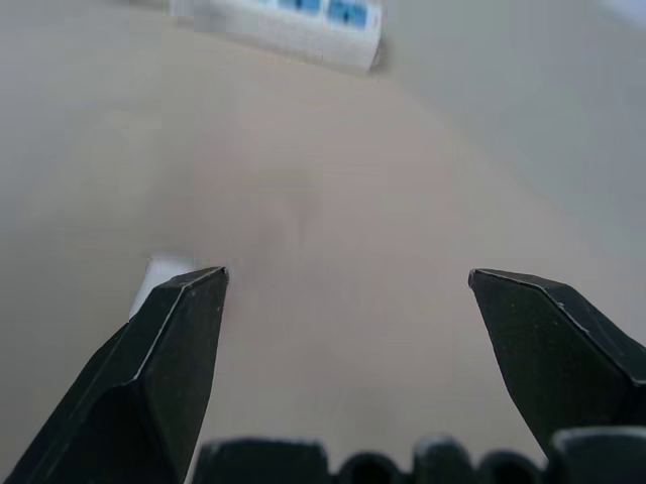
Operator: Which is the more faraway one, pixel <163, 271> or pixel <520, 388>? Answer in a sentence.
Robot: I'd go with pixel <163, 271>.
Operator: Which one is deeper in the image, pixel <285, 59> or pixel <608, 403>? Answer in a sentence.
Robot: Pixel <285, 59> sits farther back.
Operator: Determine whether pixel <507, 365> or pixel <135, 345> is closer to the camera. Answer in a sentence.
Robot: Pixel <135, 345> is closest.
